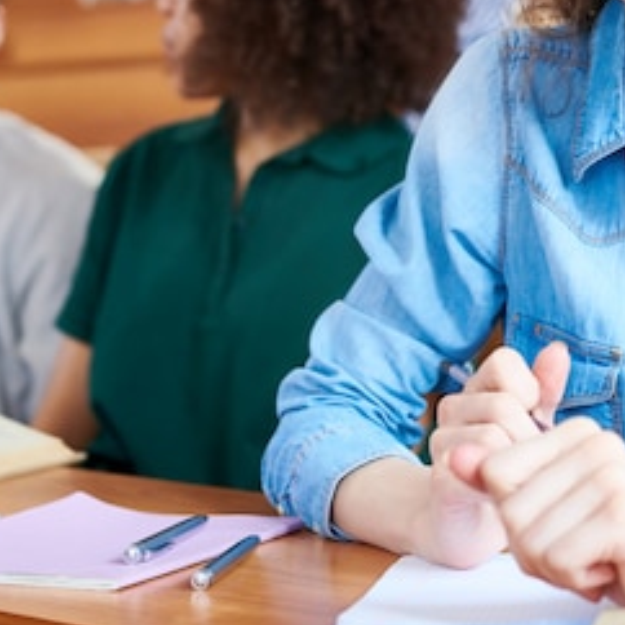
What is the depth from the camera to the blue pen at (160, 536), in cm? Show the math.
Edge pixels: (123, 562), (207, 514)
Physical size parallel to the image plane ≈ 6.0 cm
Size in pixels = √((207 − 123)² + (562 − 514)²) = 97 px
Focal length ≈ 1950 px
Distance = focal length × physical size ÷ size in pixels = 1950 × 6.0 ÷ 97 = 120.6 cm
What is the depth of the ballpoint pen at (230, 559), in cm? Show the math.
Edge pixels: (191, 588), (256, 534)
Physical size parallel to the image plane ≈ 5.1 cm
Size in pixels = √((256 − 191)² + (588 − 534)²) = 85 px
Distance = focal length × physical size ÷ size in pixels = 1950 × 5.1 ÷ 85 = 117.0 cm
